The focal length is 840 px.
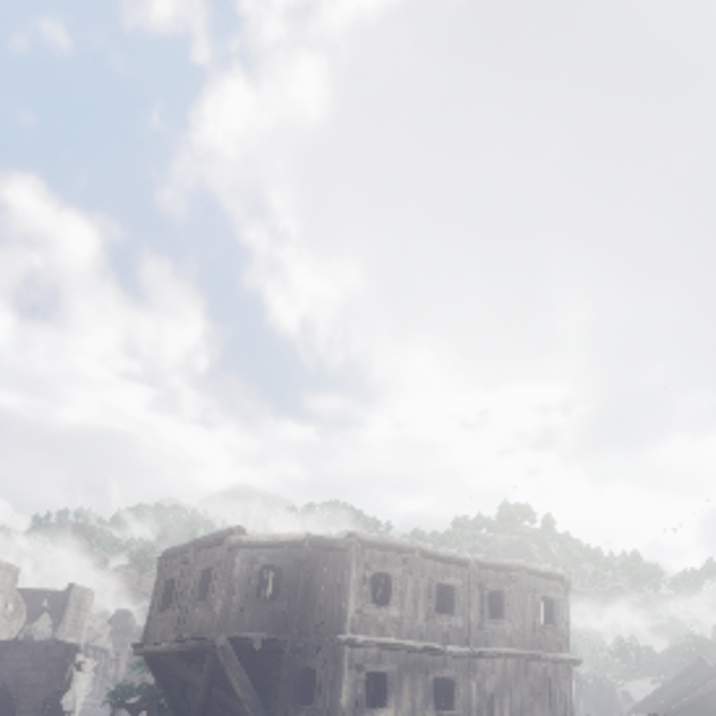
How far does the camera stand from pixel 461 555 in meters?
25.8

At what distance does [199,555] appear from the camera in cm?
2580

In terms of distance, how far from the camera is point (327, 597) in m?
23.5

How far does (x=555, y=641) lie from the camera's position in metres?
26.8

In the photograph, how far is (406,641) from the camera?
23495mm

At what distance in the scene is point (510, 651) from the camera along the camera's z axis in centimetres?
2543

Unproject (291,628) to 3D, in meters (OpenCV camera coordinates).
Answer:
(-1.58, 7.93, 24.16)

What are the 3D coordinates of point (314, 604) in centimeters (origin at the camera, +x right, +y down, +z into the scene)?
(-92, 725, 2400)

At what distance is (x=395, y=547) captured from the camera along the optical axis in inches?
963

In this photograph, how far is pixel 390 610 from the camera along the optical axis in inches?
930

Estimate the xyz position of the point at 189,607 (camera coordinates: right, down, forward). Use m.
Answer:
(-4.39, 7.38, 24.89)

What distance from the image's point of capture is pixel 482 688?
963 inches
